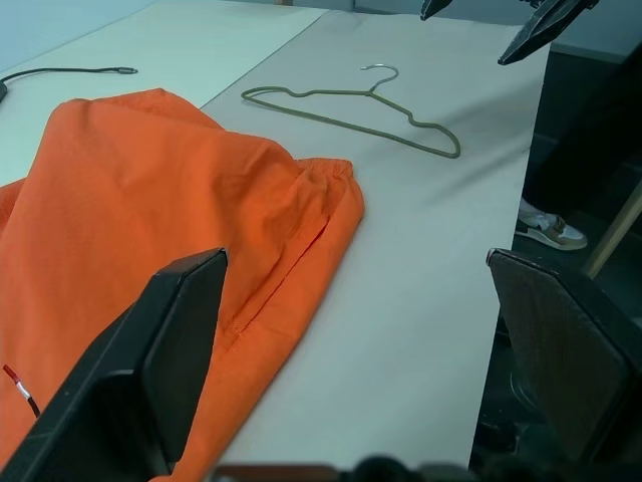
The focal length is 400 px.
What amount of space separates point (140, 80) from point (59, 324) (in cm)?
46.5

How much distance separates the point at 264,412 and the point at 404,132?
32.4 centimetres

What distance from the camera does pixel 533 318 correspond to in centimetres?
8.4

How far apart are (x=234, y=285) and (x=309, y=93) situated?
32.7 centimetres

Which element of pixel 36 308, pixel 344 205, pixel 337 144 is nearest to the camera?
pixel 36 308

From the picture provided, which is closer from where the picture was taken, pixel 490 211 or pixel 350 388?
pixel 350 388

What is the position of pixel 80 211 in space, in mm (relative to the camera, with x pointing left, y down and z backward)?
(151, -20, -250)

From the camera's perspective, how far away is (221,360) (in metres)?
0.238

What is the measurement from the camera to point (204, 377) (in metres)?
0.087

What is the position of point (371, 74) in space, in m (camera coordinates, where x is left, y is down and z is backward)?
(-0.072, -0.228, -0.536)

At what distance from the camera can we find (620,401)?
0.060 m

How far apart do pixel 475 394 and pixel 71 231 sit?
0.262 m

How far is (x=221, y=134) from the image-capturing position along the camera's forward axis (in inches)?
11.54

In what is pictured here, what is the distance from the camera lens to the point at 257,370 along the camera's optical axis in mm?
232

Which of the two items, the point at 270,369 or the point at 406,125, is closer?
the point at 270,369

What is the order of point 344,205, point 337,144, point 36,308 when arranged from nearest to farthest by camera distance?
point 36,308
point 344,205
point 337,144

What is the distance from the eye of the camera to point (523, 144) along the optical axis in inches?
15.87

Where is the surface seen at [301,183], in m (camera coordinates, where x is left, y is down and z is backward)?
(0.014, -0.047, -0.314)

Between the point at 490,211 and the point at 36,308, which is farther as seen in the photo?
the point at 490,211

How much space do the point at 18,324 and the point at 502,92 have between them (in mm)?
524

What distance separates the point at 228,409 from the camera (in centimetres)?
21.6

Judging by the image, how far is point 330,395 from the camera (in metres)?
0.231

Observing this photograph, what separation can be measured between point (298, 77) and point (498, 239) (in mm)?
363
